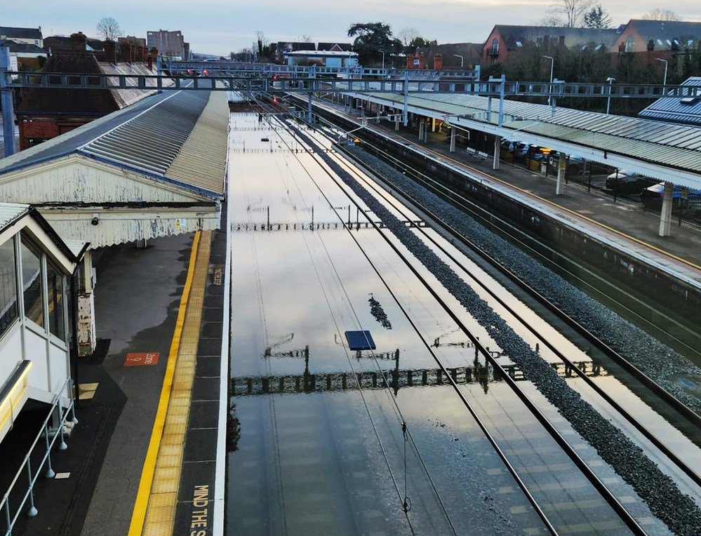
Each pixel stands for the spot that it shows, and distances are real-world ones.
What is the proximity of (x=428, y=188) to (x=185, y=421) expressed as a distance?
91.0ft

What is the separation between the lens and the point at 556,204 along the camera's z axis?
94.9 feet

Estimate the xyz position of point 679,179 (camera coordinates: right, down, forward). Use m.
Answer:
(9.53, -2.57, 21.56)

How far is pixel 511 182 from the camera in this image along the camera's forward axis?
3459cm

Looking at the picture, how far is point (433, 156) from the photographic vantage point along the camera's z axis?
4492 centimetres

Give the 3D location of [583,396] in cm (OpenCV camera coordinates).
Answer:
(431, 238, 1381)

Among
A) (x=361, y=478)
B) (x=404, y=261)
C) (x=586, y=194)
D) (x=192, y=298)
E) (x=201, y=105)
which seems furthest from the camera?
(x=201, y=105)

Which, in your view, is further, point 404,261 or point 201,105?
point 201,105

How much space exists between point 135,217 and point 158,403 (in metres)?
3.35

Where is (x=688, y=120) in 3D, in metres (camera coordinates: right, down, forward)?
(18.40, -8.05, 40.60)

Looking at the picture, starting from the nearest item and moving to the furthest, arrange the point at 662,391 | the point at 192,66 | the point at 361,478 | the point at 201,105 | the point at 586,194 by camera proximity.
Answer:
the point at 361,478, the point at 662,391, the point at 586,194, the point at 201,105, the point at 192,66

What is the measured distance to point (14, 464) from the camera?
377 inches

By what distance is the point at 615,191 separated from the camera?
30.3 m

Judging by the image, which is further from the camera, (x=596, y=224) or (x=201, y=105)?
(x=201, y=105)

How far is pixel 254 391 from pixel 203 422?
10.1 ft

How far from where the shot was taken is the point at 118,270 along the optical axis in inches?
757

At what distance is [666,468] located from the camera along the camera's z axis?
11312mm

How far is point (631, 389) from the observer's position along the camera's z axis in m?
14.2

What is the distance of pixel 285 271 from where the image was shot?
74.9ft

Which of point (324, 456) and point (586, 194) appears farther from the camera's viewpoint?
point (586, 194)

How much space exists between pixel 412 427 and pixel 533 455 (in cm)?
203

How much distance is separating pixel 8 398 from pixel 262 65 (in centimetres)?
7072

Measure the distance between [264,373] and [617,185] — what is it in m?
22.2
